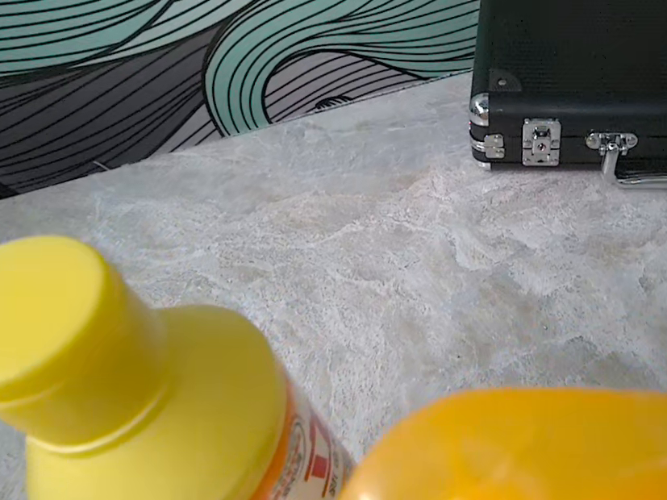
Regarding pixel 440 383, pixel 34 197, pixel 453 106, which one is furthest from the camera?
pixel 34 197

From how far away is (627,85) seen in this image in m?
0.347

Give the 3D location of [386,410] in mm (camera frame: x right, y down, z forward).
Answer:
(34, 90, 334)

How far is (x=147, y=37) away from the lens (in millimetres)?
510

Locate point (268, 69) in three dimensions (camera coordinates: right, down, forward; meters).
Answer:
(-0.054, -0.157, 0.541)

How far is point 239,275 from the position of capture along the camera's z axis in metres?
0.422

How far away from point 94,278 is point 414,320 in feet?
0.906

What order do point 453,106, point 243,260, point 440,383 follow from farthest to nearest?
point 453,106 > point 243,260 > point 440,383

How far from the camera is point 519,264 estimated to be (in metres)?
0.364

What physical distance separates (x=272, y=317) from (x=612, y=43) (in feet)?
1.026

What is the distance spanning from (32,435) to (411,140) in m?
0.378

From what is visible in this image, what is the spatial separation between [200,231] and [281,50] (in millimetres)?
181

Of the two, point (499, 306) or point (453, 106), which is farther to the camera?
point (453, 106)

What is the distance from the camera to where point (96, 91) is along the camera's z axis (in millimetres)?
541

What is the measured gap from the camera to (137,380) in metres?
0.114

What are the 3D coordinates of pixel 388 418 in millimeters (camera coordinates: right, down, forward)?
(35, 94, 332)

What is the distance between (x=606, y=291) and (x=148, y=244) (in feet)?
1.102

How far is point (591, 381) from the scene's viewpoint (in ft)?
1.000

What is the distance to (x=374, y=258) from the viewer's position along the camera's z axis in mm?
401

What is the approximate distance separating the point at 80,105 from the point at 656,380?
51.2 cm

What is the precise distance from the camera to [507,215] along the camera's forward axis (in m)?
0.390

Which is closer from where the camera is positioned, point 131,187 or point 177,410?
point 177,410

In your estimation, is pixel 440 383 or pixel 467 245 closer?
pixel 440 383
